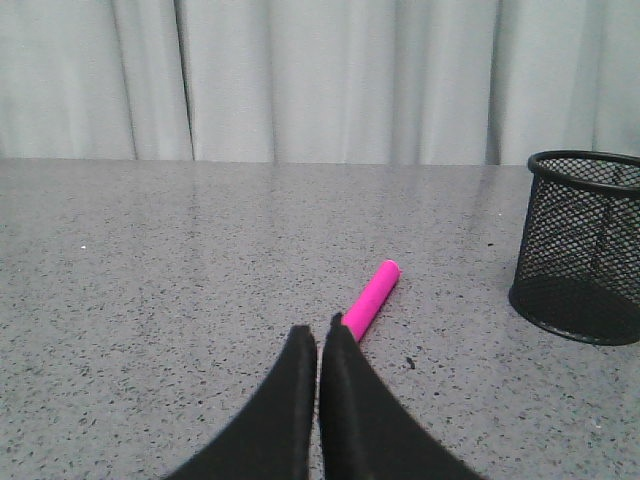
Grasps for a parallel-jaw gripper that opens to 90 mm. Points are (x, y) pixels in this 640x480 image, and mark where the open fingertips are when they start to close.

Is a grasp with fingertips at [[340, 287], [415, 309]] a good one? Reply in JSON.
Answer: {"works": true}

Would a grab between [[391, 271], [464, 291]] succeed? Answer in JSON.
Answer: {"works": false, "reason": "slips"}

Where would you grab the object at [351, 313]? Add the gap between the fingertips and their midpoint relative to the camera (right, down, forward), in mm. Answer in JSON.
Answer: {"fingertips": [[347, 296], [400, 309]], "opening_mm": 36, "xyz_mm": [34, 54, 323]}

